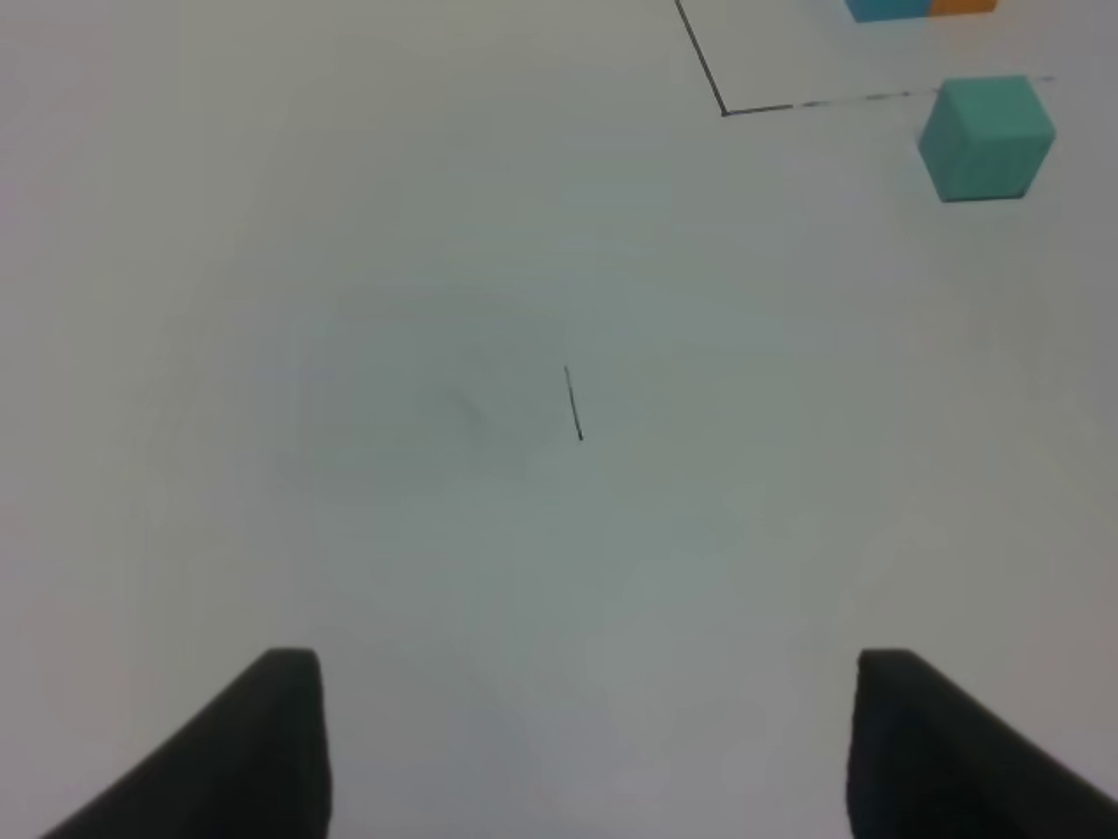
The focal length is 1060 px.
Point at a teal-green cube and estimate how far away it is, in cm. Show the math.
Pixel: (987, 138)
Edges: (921, 138), (1054, 138)
Size in the image = 1054 - 921 = 133 px
Real size ≈ 5.6 cm
Depth = focal length · real size / size in the image = 1060 · 5.6 / 133 = 44.6 cm
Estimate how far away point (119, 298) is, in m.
0.43
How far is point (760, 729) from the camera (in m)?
0.34
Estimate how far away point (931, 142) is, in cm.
47.3
